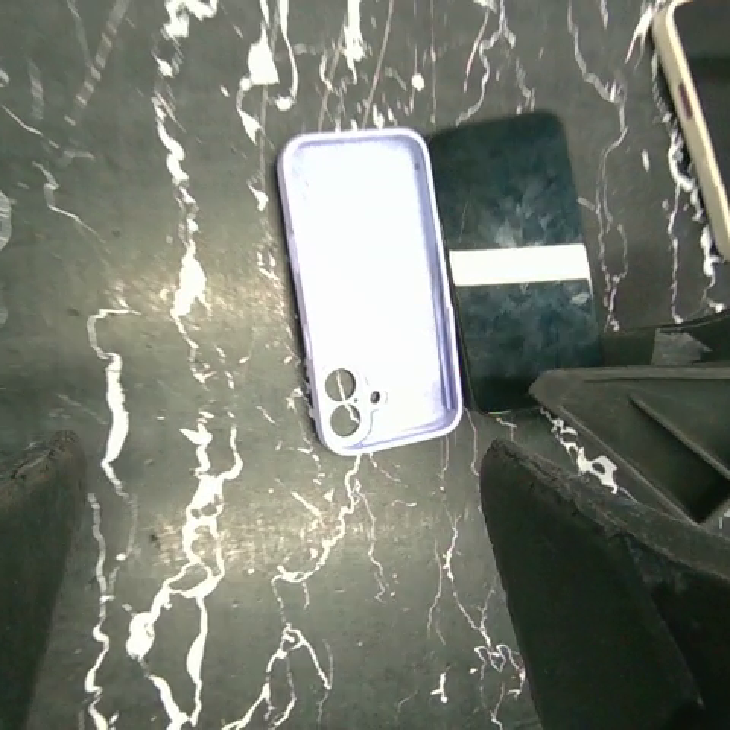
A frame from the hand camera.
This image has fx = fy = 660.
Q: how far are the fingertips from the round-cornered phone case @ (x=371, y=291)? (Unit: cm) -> 18.5 centimeters
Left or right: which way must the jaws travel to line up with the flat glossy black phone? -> right
